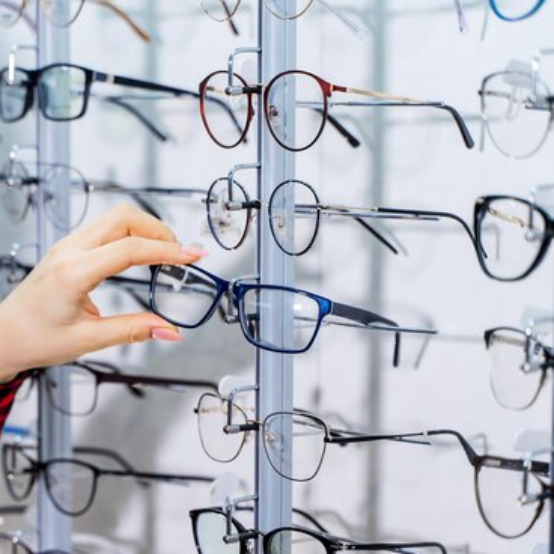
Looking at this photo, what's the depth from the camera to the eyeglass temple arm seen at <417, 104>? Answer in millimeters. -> approximately 1270 millimeters
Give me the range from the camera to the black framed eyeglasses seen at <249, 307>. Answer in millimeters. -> approximately 1271 millimeters
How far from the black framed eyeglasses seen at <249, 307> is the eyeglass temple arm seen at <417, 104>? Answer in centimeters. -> approximately 17.7 centimeters
